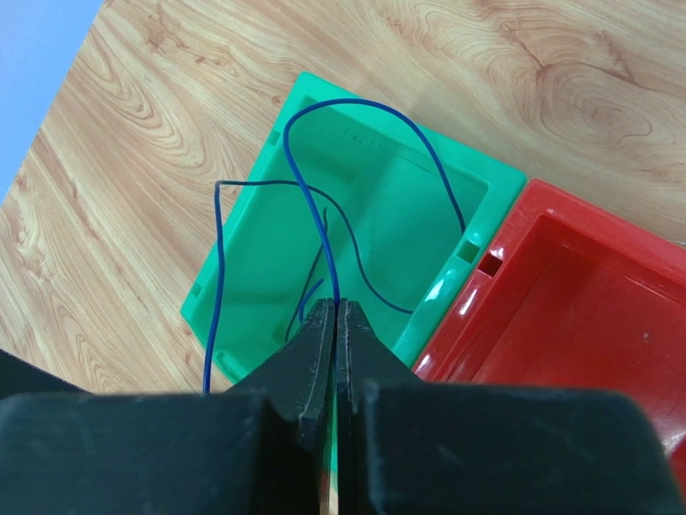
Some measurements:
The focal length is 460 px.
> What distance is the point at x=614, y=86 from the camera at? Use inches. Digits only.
8.9
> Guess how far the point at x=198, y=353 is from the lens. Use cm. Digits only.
34.5
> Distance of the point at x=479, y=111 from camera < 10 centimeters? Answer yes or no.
no
